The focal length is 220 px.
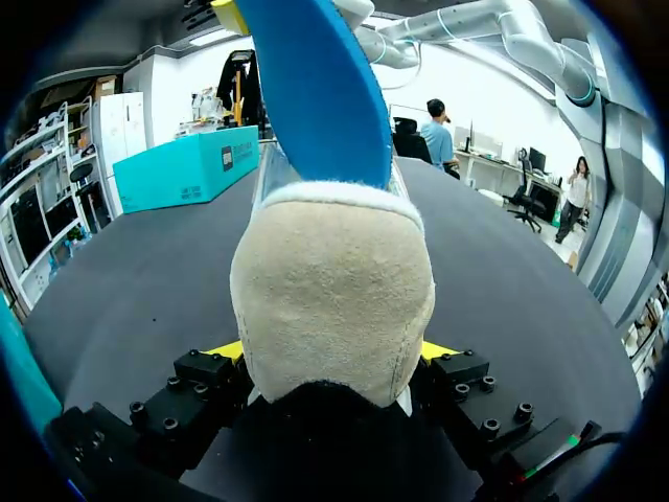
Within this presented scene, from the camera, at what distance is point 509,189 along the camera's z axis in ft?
9.802

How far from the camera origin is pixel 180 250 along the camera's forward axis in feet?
0.770

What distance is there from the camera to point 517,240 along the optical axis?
0.279m

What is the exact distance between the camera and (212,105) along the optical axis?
2328mm

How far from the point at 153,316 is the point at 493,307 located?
12.34 inches

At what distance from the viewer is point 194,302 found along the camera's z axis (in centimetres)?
16.5

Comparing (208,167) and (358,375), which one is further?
(208,167)

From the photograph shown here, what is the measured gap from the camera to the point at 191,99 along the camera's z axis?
87.68 inches

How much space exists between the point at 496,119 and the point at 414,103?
5.203ft

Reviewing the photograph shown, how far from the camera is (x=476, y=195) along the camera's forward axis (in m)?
0.477

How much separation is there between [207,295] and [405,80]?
11.155 ft

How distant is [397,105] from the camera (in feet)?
7.968

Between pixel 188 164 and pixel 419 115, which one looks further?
pixel 419 115

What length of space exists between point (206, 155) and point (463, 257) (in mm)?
458

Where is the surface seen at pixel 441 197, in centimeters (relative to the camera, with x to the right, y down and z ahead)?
(23.3, -12.7, 42.1)

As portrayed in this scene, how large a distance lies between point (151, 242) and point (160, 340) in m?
0.209

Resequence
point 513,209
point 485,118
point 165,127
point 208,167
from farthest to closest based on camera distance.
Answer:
1. point 513,209
2. point 485,118
3. point 165,127
4. point 208,167

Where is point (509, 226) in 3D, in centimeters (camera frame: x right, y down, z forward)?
(34.4, -5.9, 32.6)

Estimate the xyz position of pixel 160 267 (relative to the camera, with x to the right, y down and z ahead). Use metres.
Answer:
(-0.206, 0.013, 0.205)

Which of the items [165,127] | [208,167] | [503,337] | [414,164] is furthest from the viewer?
[165,127]

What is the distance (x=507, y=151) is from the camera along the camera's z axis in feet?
8.739

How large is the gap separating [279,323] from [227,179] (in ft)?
1.619

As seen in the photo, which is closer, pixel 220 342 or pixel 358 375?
pixel 358 375
